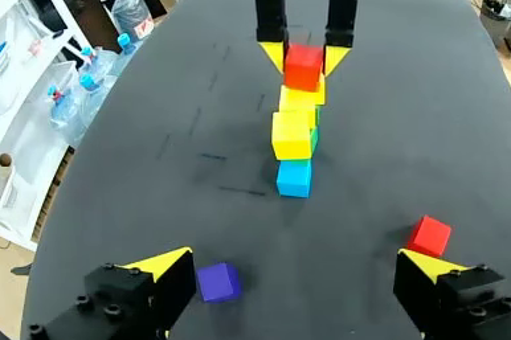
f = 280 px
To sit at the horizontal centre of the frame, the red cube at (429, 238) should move left.
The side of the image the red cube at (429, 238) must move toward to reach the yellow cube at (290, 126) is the left.
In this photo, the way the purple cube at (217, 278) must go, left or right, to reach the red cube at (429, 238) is right.
